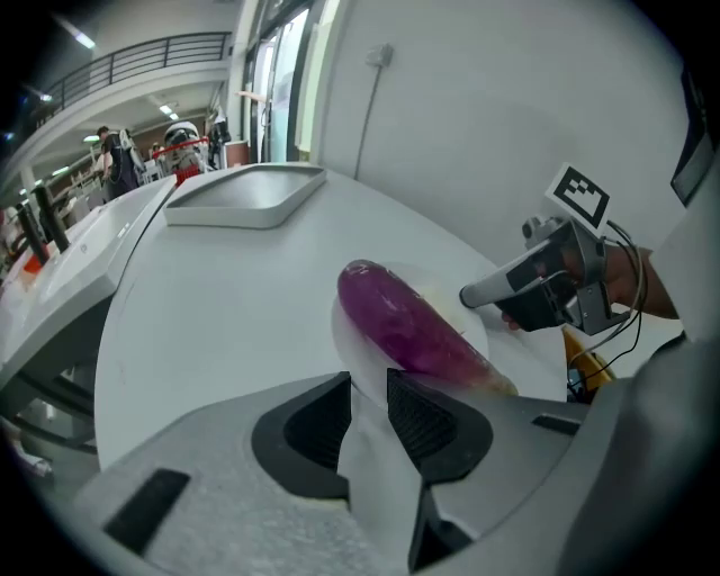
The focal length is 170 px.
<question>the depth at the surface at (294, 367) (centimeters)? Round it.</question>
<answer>About 12 centimeters from the camera.</answer>
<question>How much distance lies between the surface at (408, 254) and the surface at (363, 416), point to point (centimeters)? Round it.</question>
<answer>About 23 centimeters, straight-line.</answer>
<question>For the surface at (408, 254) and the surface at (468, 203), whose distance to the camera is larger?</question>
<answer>Looks like the surface at (468, 203).</answer>
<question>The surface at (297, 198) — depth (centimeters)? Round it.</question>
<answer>I'd estimate 29 centimeters.</answer>
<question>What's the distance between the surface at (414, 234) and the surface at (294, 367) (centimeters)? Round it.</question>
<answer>I get 30 centimeters.</answer>
